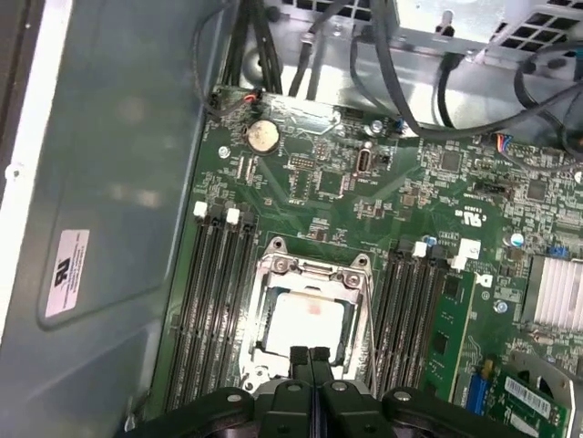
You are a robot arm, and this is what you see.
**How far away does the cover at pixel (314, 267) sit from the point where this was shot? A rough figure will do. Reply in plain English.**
Measured from the camera, the cover at pixel (314, 267) is 228 mm away.

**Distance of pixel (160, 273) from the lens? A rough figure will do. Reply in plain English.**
From the viewpoint of this photo, pixel (160, 273) is 218 mm away.

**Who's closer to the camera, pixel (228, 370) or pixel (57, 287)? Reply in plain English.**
Pixel (228, 370) and pixel (57, 287) differ in depth, and the closer of them is pixel (57, 287).

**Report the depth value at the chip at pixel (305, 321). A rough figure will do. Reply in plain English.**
The distance between the camera and the chip at pixel (305, 321) comes out to 225 mm.

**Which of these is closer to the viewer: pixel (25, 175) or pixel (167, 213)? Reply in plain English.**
Looking at pixel (25, 175) and pixel (167, 213), the camera sits closer to pixel (25, 175).

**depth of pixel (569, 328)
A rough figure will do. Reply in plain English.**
Pixel (569, 328) has a depth from the camera of 224 mm.

